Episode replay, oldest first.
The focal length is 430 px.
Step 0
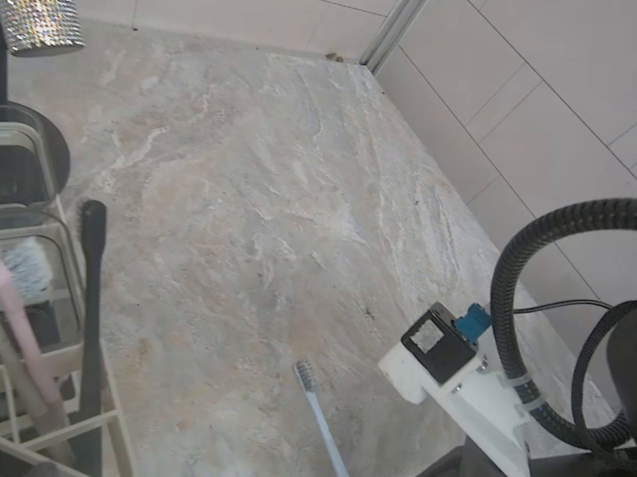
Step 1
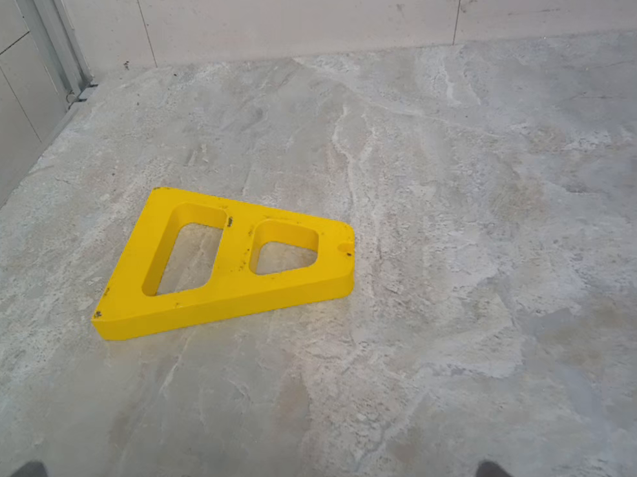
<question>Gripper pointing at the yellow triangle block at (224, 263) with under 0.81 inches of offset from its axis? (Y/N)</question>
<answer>N</answer>
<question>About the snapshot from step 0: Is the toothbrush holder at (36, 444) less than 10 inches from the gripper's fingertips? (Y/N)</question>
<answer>Y</answer>
